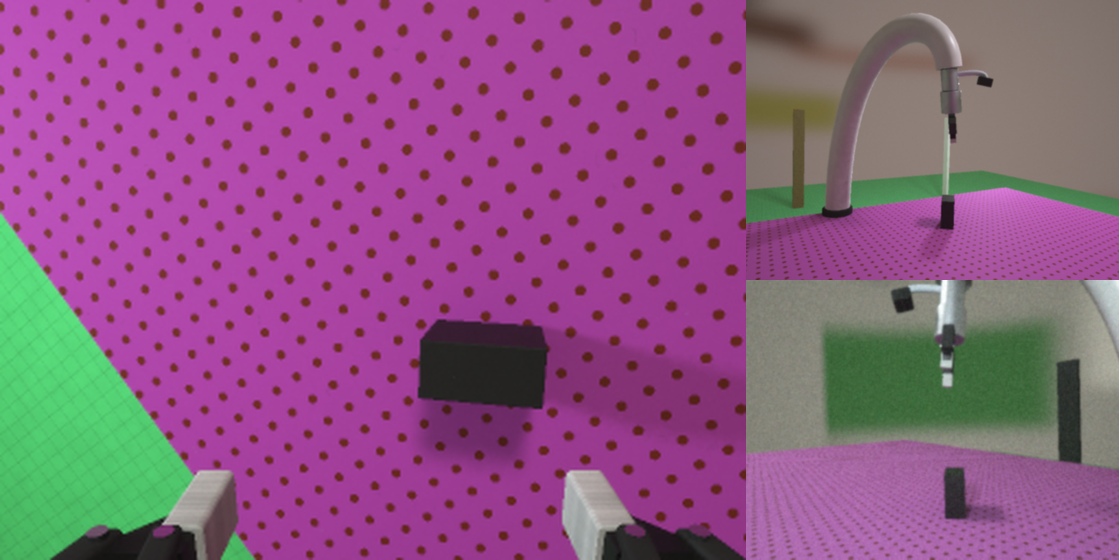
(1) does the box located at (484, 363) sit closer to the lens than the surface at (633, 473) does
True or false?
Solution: True.
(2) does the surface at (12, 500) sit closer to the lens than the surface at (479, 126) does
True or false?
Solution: False.
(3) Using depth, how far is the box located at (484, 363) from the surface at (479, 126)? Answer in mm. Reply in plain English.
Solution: My estimate is 165 millimeters.
